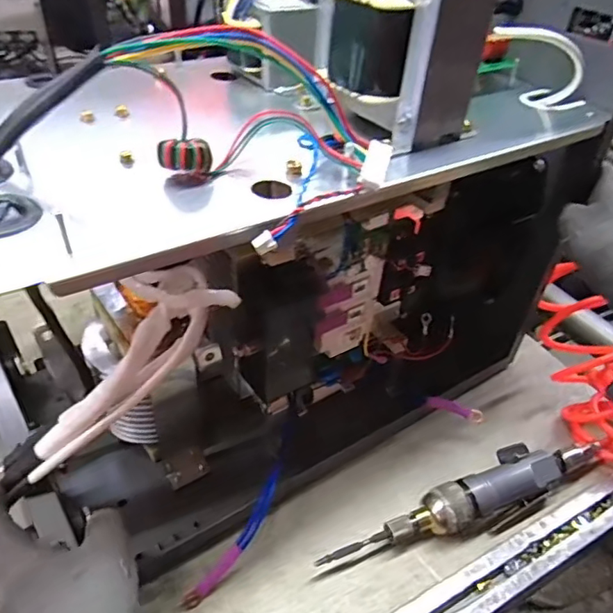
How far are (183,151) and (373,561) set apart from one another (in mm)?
357

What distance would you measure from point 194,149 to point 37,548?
263mm

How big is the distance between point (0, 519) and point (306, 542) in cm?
23.7

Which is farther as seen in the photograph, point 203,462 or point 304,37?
point 203,462

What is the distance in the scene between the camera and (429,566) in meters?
0.435

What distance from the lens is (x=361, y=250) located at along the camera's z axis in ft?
1.354

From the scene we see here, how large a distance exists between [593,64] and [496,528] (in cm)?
40.7

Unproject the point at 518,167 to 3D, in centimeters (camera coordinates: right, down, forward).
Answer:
(20.7, -13.2, 52.7)

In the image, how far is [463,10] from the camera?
355 millimetres

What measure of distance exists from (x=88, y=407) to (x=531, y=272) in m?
0.454

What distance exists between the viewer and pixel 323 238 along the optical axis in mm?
436

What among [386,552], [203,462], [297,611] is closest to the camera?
[297,611]

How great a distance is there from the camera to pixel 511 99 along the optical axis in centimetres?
48.4

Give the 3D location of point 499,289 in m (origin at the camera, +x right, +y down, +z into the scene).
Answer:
(0.213, -0.015, 0.584)

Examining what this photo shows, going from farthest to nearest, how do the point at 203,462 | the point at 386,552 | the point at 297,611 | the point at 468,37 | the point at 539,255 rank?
the point at 539,255, the point at 203,462, the point at 386,552, the point at 297,611, the point at 468,37

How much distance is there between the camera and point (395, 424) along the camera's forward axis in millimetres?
546

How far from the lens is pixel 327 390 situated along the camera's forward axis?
53.9cm

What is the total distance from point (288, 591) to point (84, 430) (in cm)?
20.7

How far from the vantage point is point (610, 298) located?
0.443 meters

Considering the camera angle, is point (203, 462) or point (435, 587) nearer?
point (435, 587)

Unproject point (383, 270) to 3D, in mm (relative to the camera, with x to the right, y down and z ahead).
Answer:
(65, -28, 449)

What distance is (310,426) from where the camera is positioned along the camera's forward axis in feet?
1.798

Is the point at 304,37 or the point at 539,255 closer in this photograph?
the point at 304,37
